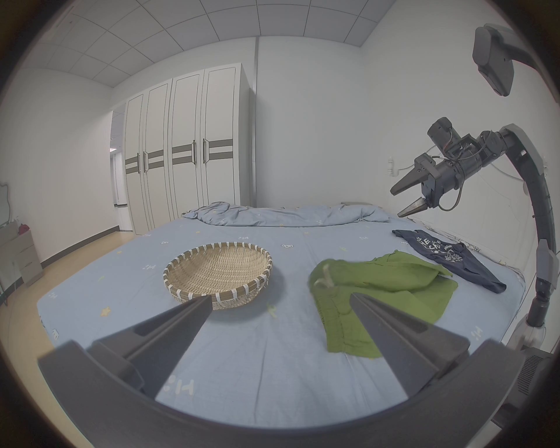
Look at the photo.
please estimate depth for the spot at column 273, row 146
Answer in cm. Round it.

Approximately 176 centimeters.

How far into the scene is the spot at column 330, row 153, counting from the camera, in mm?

Estimated at 1777 millimeters.

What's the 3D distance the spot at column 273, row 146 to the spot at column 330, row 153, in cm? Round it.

About 74 centimeters apart.

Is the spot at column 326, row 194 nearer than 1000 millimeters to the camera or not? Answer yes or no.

No

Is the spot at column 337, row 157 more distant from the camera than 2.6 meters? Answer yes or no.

No

